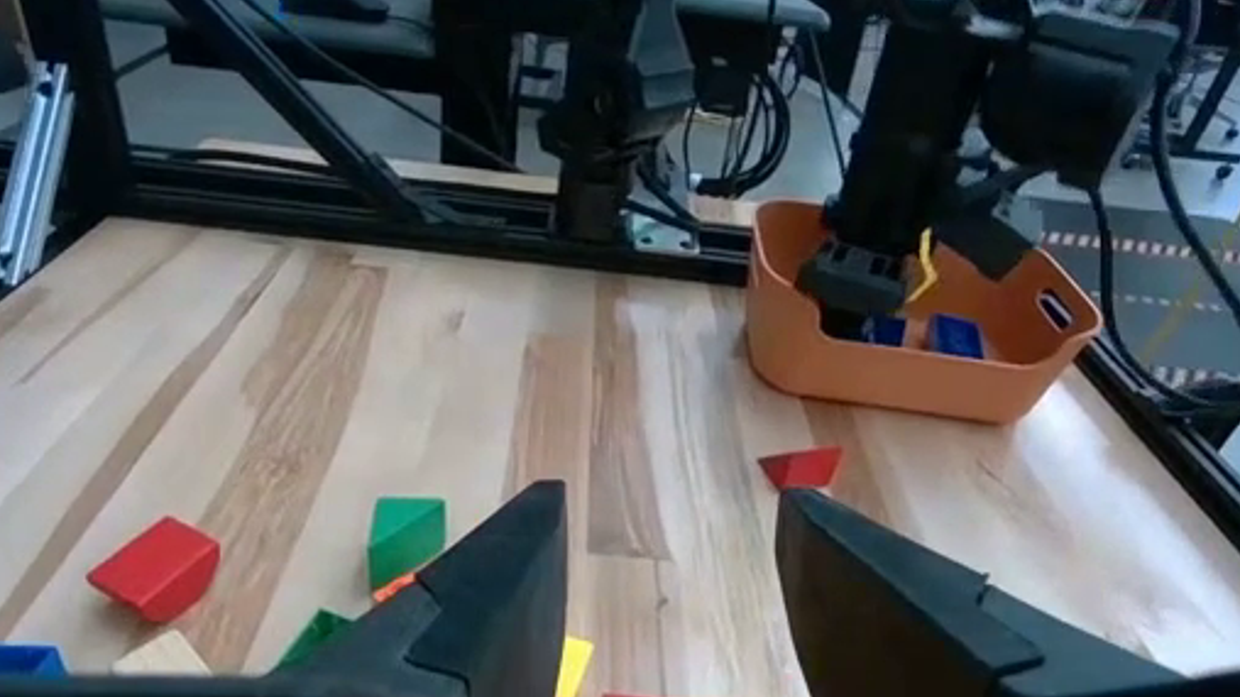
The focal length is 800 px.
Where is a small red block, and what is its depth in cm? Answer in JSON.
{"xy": [796, 470], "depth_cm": 42.9}
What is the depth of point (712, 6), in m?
0.890
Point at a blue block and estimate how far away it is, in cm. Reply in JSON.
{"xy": [952, 331], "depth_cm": 54.6}
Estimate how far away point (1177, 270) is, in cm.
299.5
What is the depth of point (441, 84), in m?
0.886
